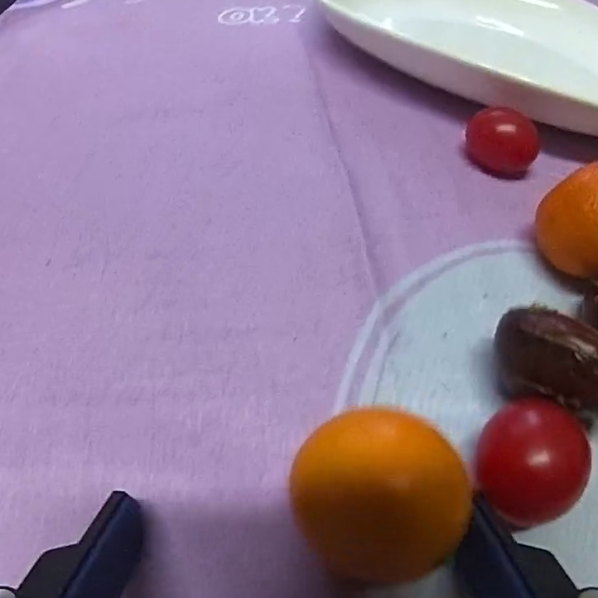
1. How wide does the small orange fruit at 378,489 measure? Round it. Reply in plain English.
Edge to edge, the small orange fruit at 378,489 spans 3 cm.
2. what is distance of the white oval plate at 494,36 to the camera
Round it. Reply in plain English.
The estimated depth of the white oval plate at 494,36 from the camera is 26 cm.
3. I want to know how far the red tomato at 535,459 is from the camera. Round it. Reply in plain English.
From the look of it, the red tomato at 535,459 is 10 cm from the camera.
